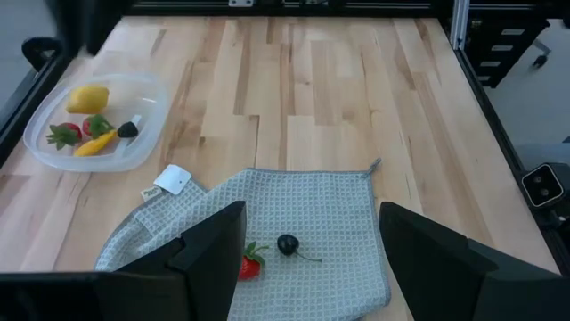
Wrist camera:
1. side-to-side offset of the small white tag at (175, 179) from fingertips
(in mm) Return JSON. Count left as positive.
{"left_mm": 160}
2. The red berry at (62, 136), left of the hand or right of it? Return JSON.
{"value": "left"}
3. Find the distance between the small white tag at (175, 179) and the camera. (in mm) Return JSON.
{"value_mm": 385}
